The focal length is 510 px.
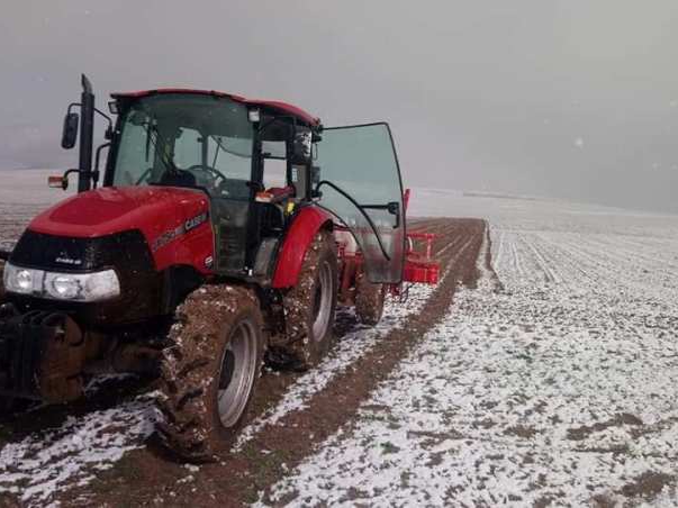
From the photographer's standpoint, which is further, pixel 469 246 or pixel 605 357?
pixel 469 246

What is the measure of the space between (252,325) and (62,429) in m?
1.39

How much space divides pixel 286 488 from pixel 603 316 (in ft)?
22.6

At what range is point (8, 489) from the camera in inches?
108

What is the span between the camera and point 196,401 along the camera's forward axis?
9.16 feet

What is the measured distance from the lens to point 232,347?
344cm

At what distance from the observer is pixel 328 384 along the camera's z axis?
4509 millimetres

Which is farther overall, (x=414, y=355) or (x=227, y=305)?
(x=414, y=355)

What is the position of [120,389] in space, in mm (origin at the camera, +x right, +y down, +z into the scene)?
(-1715, 1067, 4097)

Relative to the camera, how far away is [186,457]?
2.98 meters

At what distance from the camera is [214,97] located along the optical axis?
12.9ft

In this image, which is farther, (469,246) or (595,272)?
(469,246)

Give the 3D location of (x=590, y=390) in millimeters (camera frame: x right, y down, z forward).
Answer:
(2386, 1293, 4781)

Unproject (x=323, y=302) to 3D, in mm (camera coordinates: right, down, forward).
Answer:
(-156, 493, 5176)

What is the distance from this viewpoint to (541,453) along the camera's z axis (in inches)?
139

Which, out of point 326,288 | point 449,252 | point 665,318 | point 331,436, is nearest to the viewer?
point 331,436

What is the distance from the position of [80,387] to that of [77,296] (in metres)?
0.52

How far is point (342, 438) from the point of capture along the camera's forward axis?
3554 millimetres

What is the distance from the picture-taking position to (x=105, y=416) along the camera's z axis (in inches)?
142

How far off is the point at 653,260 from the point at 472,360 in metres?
16.5

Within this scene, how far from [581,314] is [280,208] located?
585cm

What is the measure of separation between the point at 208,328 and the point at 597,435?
3.03m

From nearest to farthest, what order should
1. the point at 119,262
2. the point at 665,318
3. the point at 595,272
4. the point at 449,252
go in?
the point at 119,262 < the point at 665,318 < the point at 595,272 < the point at 449,252
